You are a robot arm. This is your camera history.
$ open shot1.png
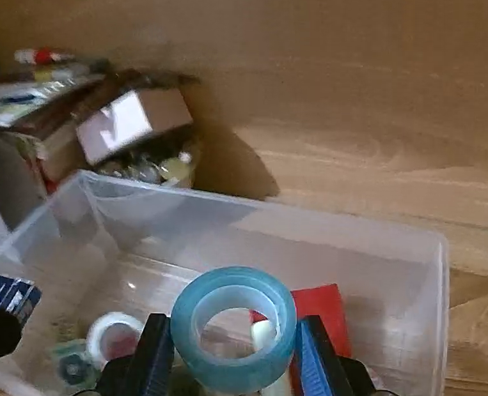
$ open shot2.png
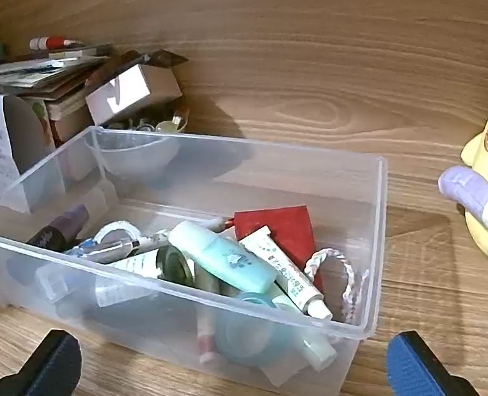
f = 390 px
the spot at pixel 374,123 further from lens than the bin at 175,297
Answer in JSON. {"answer": true}
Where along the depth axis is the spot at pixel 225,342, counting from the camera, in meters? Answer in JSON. {"answer_m": 0.184}
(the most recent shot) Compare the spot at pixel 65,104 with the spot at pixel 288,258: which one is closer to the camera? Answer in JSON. {"answer": "spot at pixel 288,258"}
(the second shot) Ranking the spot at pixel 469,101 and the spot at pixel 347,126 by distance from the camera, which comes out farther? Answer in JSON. {"answer": "spot at pixel 347,126"}
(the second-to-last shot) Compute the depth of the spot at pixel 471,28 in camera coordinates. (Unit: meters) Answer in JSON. {"answer_m": 0.229}
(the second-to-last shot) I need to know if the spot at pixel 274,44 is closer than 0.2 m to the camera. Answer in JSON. {"answer": false}
